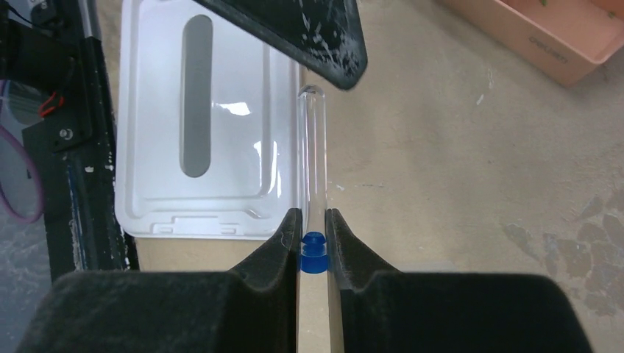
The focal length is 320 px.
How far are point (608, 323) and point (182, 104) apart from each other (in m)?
0.41

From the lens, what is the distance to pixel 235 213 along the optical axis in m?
0.31

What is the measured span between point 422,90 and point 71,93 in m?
0.40

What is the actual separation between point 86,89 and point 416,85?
0.37m

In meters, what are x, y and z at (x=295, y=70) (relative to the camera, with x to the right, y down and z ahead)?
(-0.022, -0.106, 0.305)

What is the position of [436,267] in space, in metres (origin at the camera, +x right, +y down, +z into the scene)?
(0.099, 0.072, 0.266)

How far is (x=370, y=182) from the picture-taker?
0.29 m

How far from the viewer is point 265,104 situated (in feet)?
1.01

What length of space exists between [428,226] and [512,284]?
9.79 inches

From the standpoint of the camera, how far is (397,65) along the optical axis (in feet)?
0.94

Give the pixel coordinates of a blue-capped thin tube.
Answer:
[312, 146]

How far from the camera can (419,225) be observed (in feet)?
0.89

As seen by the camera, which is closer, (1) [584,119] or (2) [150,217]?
(1) [584,119]

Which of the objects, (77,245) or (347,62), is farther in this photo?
(77,245)

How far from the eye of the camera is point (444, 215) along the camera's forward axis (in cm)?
26.8

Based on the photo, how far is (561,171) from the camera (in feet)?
0.81

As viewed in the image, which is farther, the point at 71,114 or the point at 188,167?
the point at 71,114

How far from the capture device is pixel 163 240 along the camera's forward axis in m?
0.34
